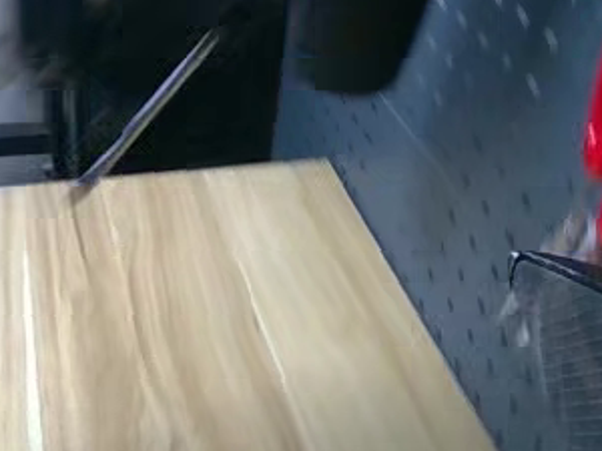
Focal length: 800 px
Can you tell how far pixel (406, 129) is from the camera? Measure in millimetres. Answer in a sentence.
The distance from the camera to pixel (406, 129) is 500 millimetres.

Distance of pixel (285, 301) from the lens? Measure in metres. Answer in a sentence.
The camera sees pixel (285, 301) at a depth of 0.502 metres.

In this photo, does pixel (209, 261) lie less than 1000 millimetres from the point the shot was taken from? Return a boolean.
True

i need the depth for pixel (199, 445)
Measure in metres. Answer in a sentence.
The depth of pixel (199, 445) is 0.410 metres.

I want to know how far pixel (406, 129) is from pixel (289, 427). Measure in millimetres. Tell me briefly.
Straight-line distance, pixel (406, 129) to pixel (289, 427): 195 millimetres.

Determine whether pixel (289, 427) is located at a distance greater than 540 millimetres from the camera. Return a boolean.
False

